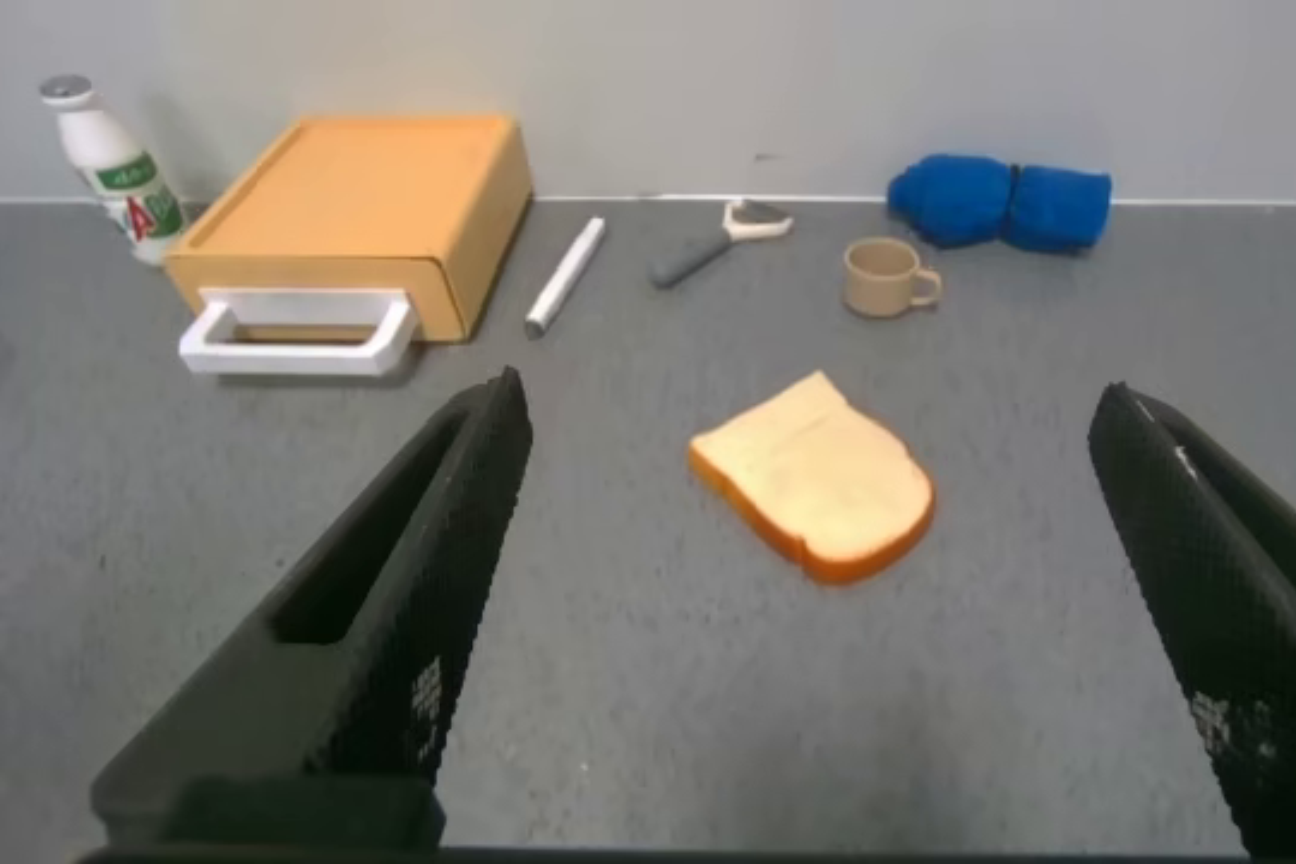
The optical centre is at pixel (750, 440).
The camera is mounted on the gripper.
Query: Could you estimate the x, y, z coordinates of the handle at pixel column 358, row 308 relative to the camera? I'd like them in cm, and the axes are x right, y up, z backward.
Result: (-27.3, 9.2, -54.2)
